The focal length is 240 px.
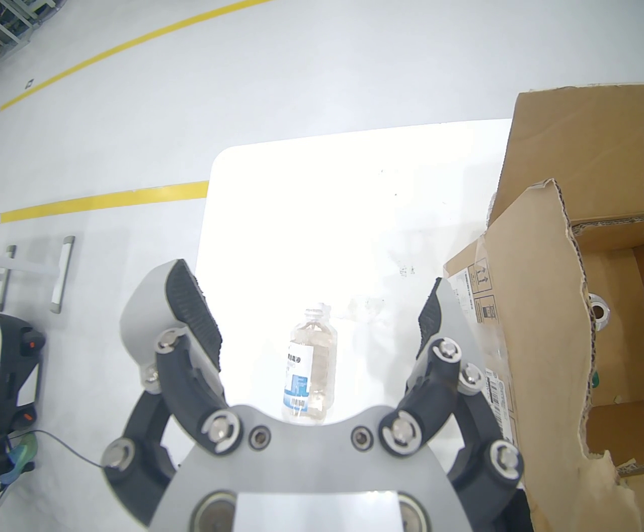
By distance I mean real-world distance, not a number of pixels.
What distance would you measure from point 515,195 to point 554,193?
0.11 meters

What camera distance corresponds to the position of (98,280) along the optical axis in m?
1.33

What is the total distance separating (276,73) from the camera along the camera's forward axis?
1.34m

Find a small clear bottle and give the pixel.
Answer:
(310, 371)

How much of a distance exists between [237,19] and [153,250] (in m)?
1.64

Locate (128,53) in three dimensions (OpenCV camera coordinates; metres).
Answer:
(-1.454, -1.679, 1.710)

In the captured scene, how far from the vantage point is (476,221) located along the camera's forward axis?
0.39m

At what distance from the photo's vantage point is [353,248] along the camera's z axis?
42.9 centimetres

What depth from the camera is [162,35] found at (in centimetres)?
165.6

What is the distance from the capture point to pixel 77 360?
1.25 meters

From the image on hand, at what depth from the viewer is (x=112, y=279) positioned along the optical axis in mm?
1306

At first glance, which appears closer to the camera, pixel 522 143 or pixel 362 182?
pixel 522 143

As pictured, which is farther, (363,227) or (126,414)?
(126,414)

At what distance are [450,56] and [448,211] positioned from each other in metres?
1.31

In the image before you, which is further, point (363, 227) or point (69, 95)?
point (69, 95)

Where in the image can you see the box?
(549,312)

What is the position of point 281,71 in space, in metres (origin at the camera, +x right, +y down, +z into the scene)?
(-0.188, -1.129, 1.338)

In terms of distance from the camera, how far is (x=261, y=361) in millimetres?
424

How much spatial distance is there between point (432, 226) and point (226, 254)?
387 mm
